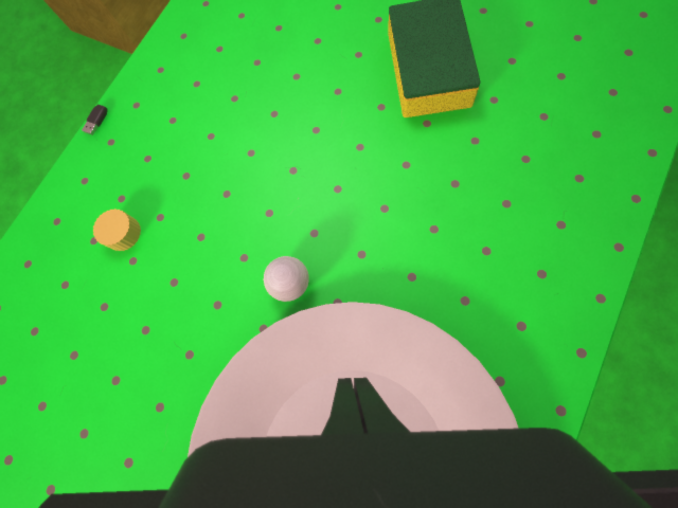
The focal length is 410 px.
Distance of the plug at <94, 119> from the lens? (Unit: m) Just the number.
0.451
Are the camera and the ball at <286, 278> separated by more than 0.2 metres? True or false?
True
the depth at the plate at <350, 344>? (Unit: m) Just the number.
0.353
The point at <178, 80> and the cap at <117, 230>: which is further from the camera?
point at <178, 80>
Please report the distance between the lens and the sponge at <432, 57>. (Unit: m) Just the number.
0.394
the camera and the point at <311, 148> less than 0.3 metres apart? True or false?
False
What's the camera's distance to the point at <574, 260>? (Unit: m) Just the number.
0.364
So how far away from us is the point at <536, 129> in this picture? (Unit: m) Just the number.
0.402
